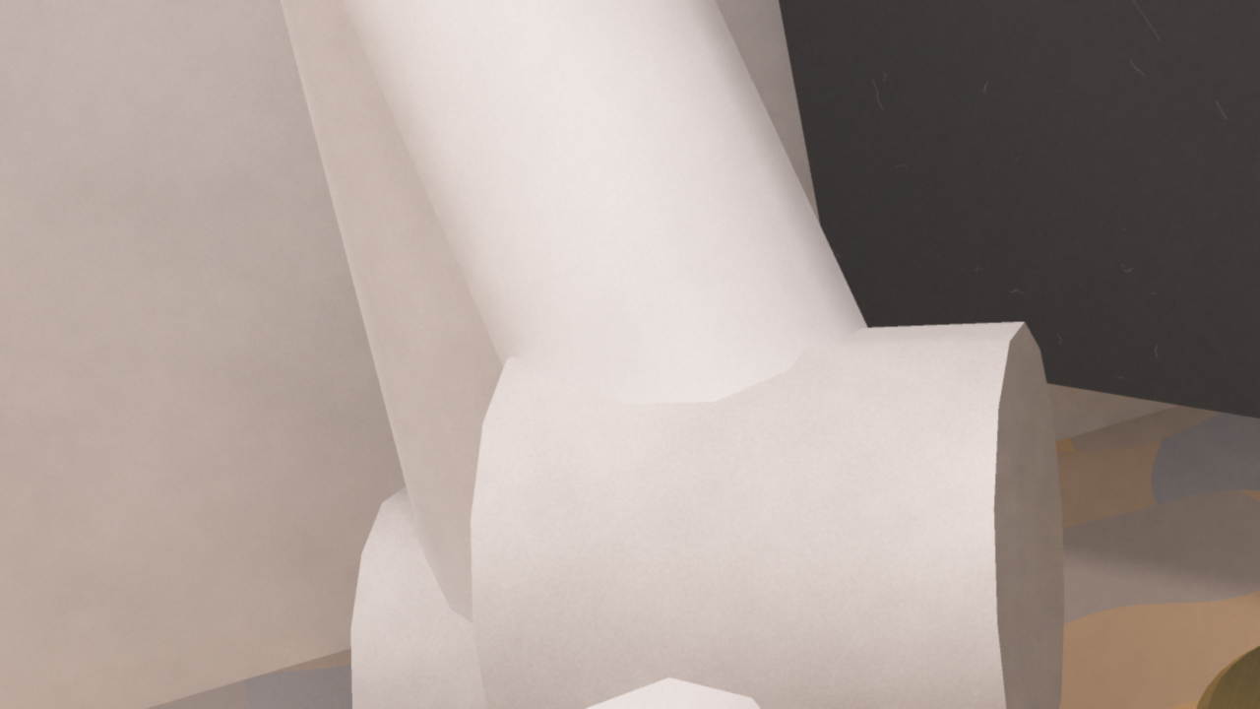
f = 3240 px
The distance from the camera to the spot at (613, 272) comes out to 679 millimeters.
The estimated depth of the spot at (1071, 547) from the camera is 1056 millimeters.
Measured in 3D, the distance from the spot at (996, 254) to the spot at (67, 688) is 343 millimeters.
The z-distance from the camera to the spot at (996, 254) is 957 millimeters.
The actual distance between the spot at (613, 272) and the spot at (313, 374) is close to 357 millimeters.
